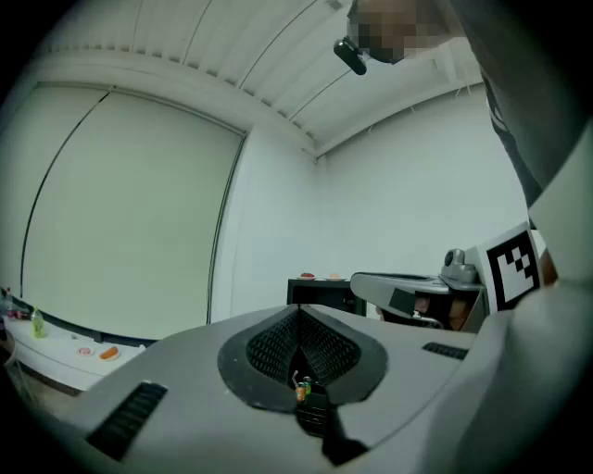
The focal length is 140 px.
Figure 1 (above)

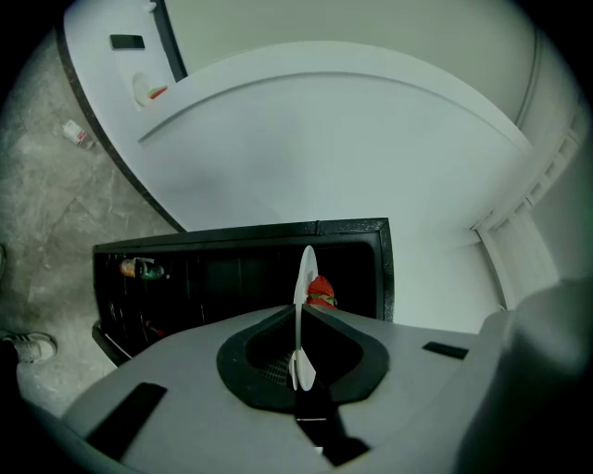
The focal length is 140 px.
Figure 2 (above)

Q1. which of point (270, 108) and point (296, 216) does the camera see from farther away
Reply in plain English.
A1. From the camera's viewpoint, the farther of point (270, 108) and point (296, 216) is point (296, 216).

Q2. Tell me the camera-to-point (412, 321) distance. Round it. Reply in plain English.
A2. Looking through the camera, point (412, 321) is about 2ft away.

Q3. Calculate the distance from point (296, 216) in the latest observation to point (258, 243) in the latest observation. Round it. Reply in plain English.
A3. Point (296, 216) in the latest observation and point (258, 243) in the latest observation sit about 2ft from each other.

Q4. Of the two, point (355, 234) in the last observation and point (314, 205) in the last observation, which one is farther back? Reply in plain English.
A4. Of point (355, 234) in the last observation and point (314, 205) in the last observation, the one with the larger depth is point (314, 205) in the last observation.

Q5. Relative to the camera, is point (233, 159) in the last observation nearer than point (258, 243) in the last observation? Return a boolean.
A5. false

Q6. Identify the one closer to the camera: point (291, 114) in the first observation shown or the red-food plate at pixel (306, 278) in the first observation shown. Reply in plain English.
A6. Depth-wise, of point (291, 114) in the first observation shown and the red-food plate at pixel (306, 278) in the first observation shown, the nearer is the red-food plate at pixel (306, 278) in the first observation shown.

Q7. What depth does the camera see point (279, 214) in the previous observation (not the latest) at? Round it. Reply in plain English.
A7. The distance between the lens and point (279, 214) in the previous observation (not the latest) is 4ft.

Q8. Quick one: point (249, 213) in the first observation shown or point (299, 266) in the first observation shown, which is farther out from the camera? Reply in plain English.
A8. Given point (299, 266) in the first observation shown and point (249, 213) in the first observation shown, the farther one from the lens is point (299, 266) in the first observation shown.

